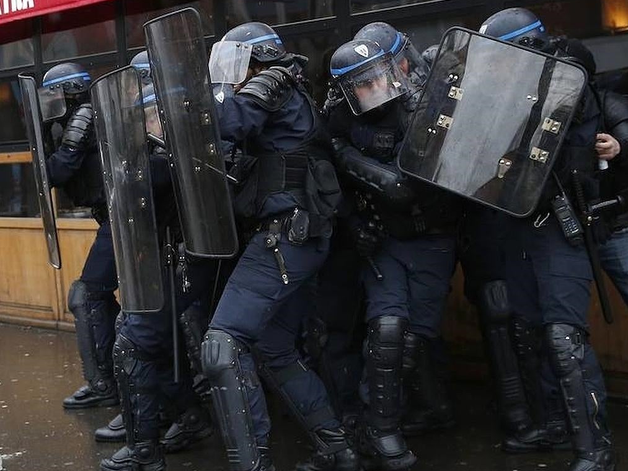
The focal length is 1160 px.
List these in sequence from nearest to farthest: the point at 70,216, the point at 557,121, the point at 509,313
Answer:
1. the point at 557,121
2. the point at 509,313
3. the point at 70,216

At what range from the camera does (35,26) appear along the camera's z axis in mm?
8777

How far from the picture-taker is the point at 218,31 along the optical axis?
7300mm

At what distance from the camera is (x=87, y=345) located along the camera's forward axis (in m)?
6.62

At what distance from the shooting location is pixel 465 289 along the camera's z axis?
5535 millimetres

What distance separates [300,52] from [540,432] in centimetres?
282

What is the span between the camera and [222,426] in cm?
455

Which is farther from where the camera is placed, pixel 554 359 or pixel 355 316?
pixel 355 316

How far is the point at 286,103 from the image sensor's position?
183 inches

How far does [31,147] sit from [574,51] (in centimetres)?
291

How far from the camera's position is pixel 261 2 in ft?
23.1

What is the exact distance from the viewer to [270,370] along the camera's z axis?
494 centimetres

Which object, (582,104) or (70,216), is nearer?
(582,104)

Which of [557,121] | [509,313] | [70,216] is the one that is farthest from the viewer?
[70,216]

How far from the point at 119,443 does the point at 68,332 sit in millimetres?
3109

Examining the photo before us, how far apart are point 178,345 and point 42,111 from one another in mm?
1712

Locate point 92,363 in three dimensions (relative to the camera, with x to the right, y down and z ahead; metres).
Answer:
(-1.25, 0.72, 6.59)

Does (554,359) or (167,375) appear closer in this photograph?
(554,359)

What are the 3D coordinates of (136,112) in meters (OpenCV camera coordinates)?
(-0.73, -0.51, 4.83)

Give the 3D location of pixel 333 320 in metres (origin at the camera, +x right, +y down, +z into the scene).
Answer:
(0.09, 0.40, 5.54)

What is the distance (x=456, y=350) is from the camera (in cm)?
634

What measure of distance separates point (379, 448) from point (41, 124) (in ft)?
8.27

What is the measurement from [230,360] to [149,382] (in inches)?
30.1
